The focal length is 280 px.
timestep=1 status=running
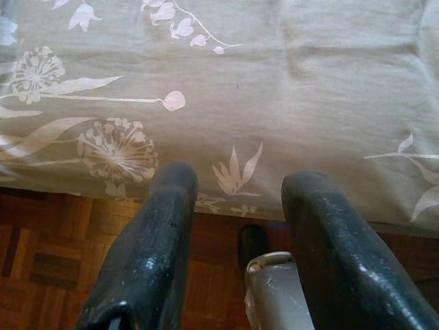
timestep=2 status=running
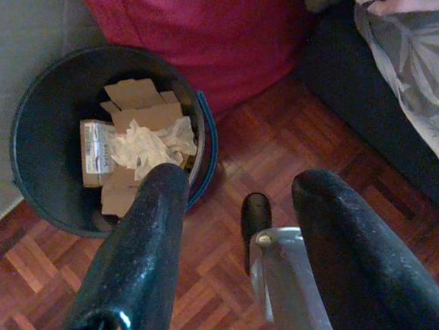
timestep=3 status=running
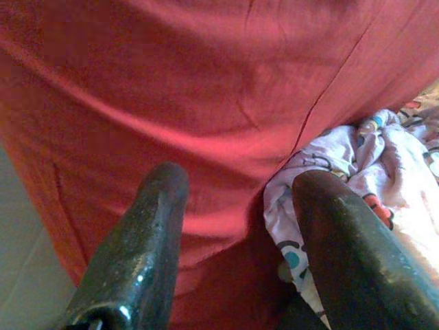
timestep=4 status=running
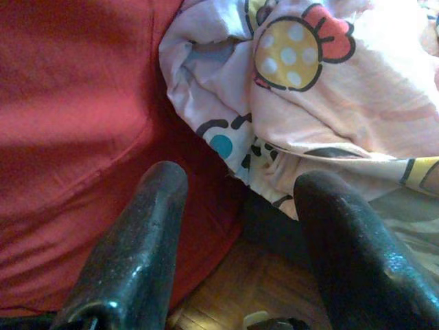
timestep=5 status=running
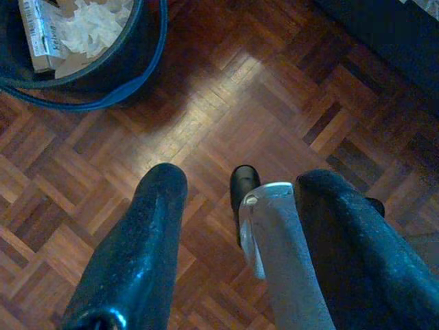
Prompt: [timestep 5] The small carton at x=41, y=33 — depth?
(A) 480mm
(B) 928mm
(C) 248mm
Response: (A) 480mm

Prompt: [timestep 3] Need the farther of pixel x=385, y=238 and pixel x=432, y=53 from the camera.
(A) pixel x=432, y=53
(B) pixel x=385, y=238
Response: (A) pixel x=432, y=53

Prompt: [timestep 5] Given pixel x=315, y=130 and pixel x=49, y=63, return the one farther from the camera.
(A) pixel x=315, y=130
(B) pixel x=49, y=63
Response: (A) pixel x=315, y=130

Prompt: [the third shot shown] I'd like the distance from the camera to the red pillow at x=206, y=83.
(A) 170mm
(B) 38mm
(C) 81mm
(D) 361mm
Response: (A) 170mm

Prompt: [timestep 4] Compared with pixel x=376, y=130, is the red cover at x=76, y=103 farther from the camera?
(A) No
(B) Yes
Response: (A) No

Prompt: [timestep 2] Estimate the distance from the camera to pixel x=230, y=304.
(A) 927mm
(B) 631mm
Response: (B) 631mm

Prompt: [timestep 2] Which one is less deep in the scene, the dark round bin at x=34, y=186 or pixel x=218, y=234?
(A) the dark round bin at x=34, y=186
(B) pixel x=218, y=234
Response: (A) the dark round bin at x=34, y=186

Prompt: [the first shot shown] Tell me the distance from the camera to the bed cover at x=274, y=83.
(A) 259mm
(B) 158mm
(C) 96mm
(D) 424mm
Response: (A) 259mm

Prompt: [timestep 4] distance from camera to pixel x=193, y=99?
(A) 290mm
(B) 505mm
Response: (A) 290mm

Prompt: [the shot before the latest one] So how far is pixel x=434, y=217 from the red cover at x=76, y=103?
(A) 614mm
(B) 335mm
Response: (B) 335mm

